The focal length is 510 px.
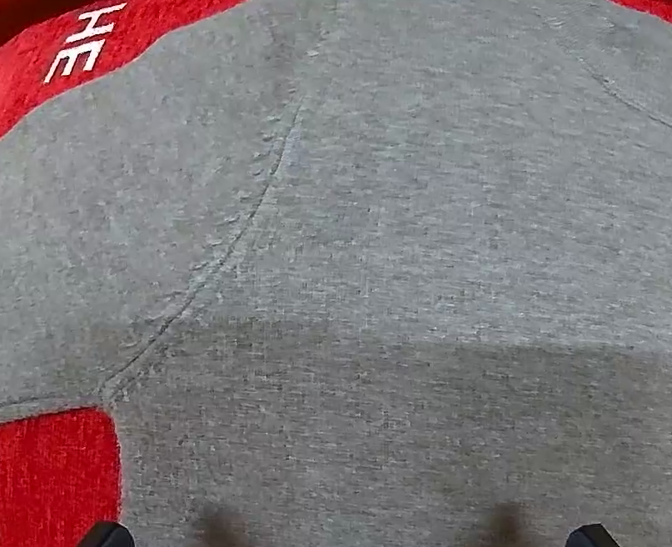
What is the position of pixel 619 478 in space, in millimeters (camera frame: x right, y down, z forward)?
(96, 64, 142)

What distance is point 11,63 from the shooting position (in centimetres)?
25.6

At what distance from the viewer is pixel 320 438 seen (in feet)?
0.518

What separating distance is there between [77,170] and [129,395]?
103mm

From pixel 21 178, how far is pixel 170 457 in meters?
0.151

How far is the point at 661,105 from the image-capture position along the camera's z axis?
7.54 inches

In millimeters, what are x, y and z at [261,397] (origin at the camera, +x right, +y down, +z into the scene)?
(-25, 40, 164)

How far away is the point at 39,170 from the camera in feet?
0.678

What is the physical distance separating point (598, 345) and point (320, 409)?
99 mm

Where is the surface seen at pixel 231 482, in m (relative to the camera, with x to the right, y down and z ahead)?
(-0.035, 0.067, 0.155)

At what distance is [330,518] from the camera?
5.80 inches

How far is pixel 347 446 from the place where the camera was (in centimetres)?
15.6

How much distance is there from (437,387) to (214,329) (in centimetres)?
7.8

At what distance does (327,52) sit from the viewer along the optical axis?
20.2 cm

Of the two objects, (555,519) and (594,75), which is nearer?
(555,519)

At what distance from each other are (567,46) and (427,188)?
10.7 centimetres

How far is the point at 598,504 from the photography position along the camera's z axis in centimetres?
14.0

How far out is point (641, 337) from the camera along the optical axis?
16.0 centimetres

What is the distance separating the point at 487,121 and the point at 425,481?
0.133 metres

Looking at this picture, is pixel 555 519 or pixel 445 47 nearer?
pixel 555 519
